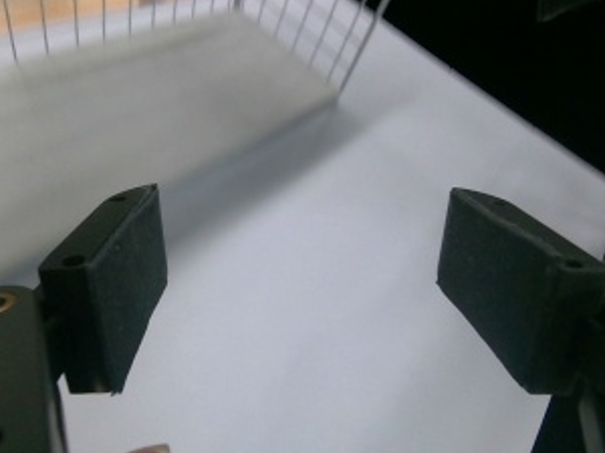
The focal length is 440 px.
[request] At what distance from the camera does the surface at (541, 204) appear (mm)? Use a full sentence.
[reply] The camera is separated from the surface at (541, 204) by 467 mm.
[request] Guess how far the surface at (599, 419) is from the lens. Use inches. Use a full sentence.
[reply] From the lens, the surface at (599, 419) is about 2.7 in away.
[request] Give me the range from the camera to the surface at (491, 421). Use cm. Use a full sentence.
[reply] The surface at (491, 421) lies at roughly 29.1 cm from the camera.
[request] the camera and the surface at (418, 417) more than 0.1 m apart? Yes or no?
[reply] Yes
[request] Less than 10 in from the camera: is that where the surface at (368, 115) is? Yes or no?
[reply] No
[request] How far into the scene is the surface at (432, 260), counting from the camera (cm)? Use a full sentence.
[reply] From the lens, the surface at (432, 260) is about 36.3 cm away.
